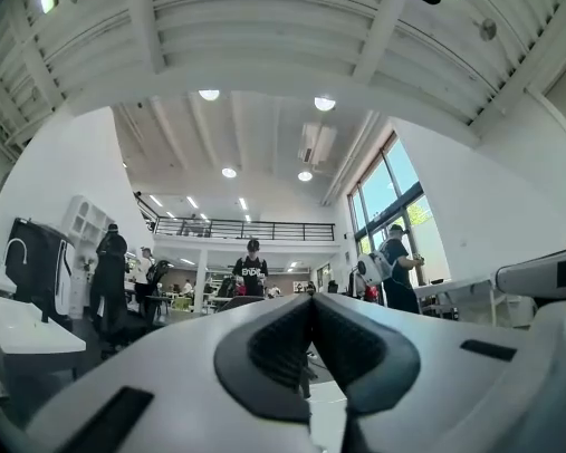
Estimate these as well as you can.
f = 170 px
Q: Could you estimate how far the spot at (466, 193) is from the camera?
A: around 1.52m
Q: What is the distance between the camera and the spot at (421, 202)?
A: around 2.74m
Q: the spot at (164, 281) further from lens than the spot at (452, 260)
Reply YES or NO.
A: YES
Q: What is the distance between the camera and the spot at (172, 151)?
A: around 6.07m
Q: What's the distance from my viewpoint to the spot at (277, 118)?
A: around 4.77m
